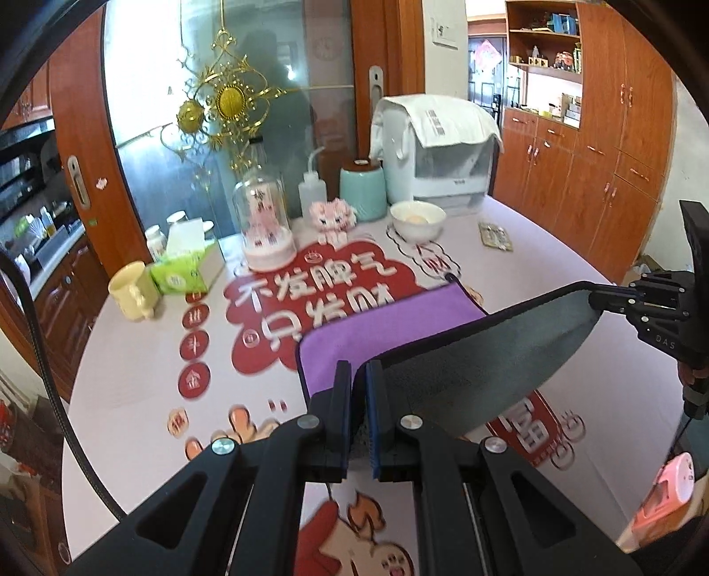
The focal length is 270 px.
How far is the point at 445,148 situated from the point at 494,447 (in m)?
0.605

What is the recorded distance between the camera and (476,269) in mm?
482

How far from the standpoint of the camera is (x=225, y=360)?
0.354m

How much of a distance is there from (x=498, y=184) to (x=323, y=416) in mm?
2572

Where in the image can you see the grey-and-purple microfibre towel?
[465, 355]

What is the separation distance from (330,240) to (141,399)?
47.1 cm

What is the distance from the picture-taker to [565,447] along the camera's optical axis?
8.71 inches

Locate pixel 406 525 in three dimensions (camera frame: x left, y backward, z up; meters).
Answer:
(-0.053, -0.195, -0.220)

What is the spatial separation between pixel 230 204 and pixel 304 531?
0.689 m

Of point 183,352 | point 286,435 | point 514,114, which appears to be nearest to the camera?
point 286,435

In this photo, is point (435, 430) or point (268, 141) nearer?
point (435, 430)

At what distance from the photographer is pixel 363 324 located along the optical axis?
0.390 meters

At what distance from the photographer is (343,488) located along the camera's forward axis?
0.229 m

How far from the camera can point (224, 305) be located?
17.36 inches

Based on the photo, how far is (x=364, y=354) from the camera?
0.350 meters

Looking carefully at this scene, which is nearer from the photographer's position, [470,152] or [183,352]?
[183,352]

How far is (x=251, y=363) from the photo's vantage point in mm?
351

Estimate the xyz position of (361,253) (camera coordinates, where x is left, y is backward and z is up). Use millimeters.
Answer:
(-18, -533, 92)
